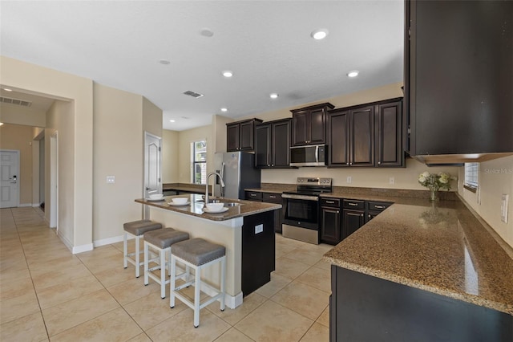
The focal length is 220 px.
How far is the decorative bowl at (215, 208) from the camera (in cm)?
214.7
